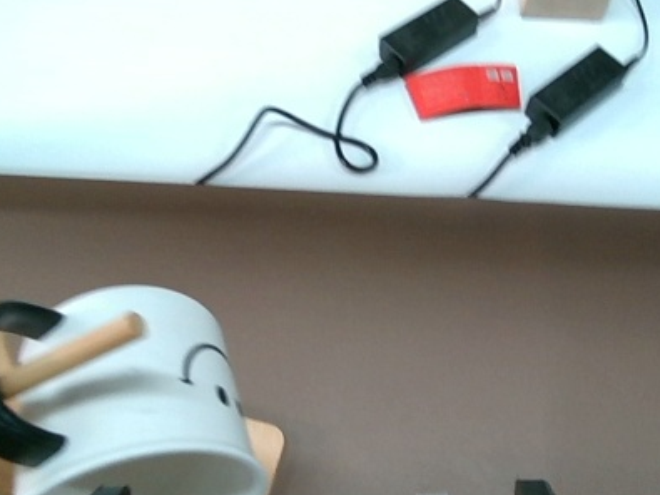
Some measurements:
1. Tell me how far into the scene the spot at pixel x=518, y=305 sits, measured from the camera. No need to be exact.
Approx. 56 cm.
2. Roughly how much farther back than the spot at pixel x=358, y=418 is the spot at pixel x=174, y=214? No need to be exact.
Approx. 10 cm.
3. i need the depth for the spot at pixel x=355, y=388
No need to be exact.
Approx. 53 cm.
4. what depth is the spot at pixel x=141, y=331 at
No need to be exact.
Approx. 21 cm.
